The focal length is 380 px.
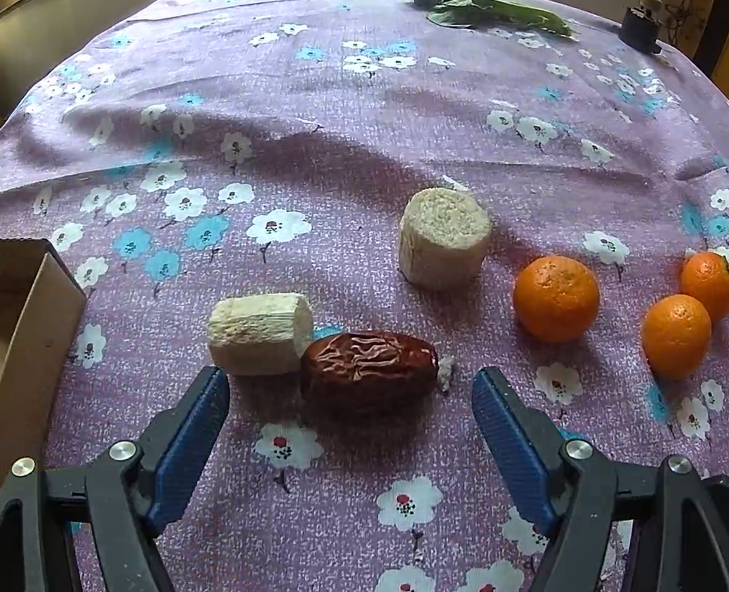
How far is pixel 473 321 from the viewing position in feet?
0.478

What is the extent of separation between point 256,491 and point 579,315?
12.8cm

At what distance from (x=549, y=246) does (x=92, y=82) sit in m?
0.415

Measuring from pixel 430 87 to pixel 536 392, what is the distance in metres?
0.208

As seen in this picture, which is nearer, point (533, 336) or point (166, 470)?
point (166, 470)

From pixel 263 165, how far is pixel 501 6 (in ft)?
1.145

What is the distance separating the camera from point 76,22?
0.842m

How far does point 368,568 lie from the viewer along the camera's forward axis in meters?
0.100

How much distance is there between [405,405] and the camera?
0.127m

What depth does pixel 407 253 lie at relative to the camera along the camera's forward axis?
14.2 centimetres

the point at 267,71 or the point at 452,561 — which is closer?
the point at 452,561

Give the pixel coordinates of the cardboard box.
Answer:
[11, 322]

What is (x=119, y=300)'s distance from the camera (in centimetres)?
14.8

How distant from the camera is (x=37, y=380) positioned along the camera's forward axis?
0.355ft

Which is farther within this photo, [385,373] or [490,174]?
[490,174]

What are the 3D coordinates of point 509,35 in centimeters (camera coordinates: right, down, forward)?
(15.6, -26.8, 31.0)

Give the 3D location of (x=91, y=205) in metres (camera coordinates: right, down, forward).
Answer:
(-0.161, -0.051, 0.179)

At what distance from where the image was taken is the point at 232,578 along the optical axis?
0.095m
